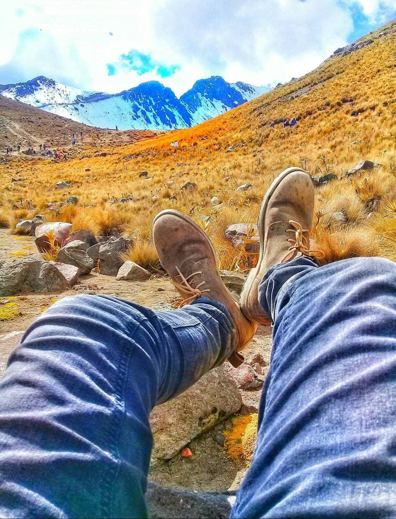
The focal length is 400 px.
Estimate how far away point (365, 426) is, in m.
0.274
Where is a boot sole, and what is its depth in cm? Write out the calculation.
Position in the image: (262, 248)
Opposite edges: (246, 318), (284, 170)
Apparent size = √((284 - 246)² + (318 - 170)²) = 153 px
Physical size ≈ 26.2 cm
Depth = focal length × physical size / apparent size = 400 × 26.2 / 153 = 68.5 cm
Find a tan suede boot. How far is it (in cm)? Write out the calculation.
Position in the image: (196, 270)
Opposite edges: (160, 212), (243, 360)
Apparent size = √((243 - 160)² + (360 - 212)²) = 170 px
Physical size ≈ 29.8 cm
Depth = focal length × physical size / apparent size = 400 × 29.8 / 170 = 70.1 cm
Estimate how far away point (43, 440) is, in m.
0.286
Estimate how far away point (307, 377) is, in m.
0.315
